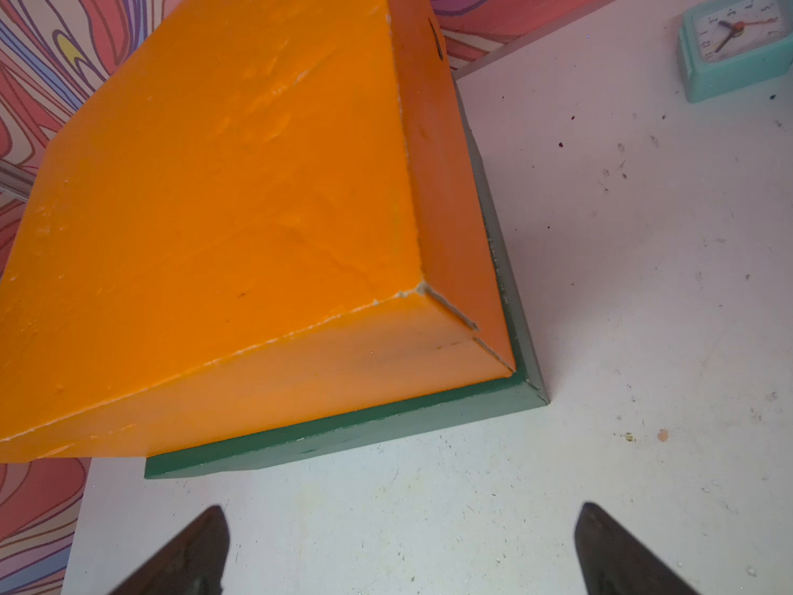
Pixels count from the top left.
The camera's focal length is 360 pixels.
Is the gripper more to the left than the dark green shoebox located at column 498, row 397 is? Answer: Yes.
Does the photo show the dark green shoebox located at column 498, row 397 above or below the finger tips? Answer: Above.
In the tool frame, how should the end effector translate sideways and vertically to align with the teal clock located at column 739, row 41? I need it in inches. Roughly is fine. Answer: Right by 10in; up by 6in.
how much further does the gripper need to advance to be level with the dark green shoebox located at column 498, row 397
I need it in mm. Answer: 106mm.
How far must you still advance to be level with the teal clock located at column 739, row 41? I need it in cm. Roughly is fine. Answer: 27cm.
